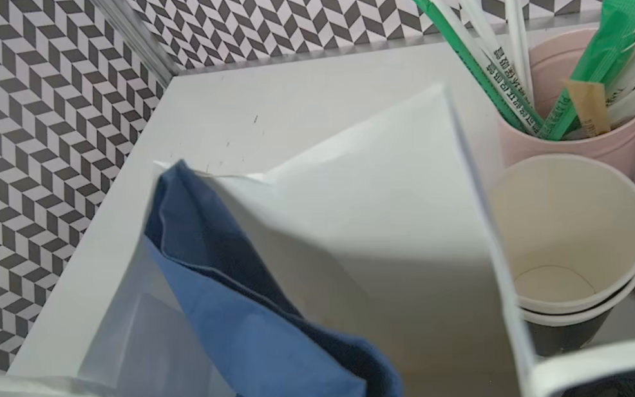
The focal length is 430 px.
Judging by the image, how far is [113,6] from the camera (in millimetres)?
725

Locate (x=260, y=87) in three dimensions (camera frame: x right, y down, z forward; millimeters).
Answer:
(-81, -144, 648)

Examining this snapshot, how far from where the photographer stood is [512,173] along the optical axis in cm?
26.3

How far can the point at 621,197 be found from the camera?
239mm

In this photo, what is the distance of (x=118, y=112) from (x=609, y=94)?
731 millimetres

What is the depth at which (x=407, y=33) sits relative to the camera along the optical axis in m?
0.575

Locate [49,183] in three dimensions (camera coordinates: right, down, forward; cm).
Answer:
(-42.0, -1.7, 67.3)

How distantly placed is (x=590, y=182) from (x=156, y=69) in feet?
2.413

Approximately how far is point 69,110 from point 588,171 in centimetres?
71.1

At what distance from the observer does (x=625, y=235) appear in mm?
238

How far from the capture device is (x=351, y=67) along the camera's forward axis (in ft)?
1.938

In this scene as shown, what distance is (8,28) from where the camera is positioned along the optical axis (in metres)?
0.620

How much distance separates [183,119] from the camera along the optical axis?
0.694 metres

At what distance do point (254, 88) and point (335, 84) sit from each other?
0.134m

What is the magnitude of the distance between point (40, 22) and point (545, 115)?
26.59 inches

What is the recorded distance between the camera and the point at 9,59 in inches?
24.42

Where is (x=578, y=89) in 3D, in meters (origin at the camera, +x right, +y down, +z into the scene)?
(0.125, -0.047, 0.223)
